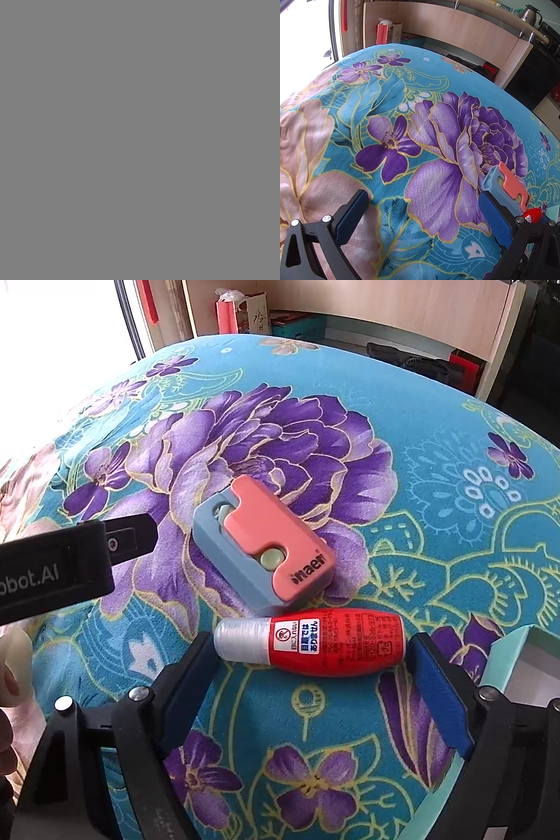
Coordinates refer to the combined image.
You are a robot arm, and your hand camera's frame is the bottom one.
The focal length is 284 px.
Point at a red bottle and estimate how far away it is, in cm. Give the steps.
Pixel: (335, 643)
Edges: (309, 610), (309, 676)
Span in pixels = 676 - 610 = 66 px
True span ≈ 2.6 cm
Distance from the camera = focal length · true span / span in pixels = 284 · 2.6 / 66 = 11.2 cm
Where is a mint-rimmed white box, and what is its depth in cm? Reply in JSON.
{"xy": [509, 659], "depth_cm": 8.8}
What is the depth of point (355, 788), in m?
0.09
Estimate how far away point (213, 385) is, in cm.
22.1
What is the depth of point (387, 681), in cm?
11.2
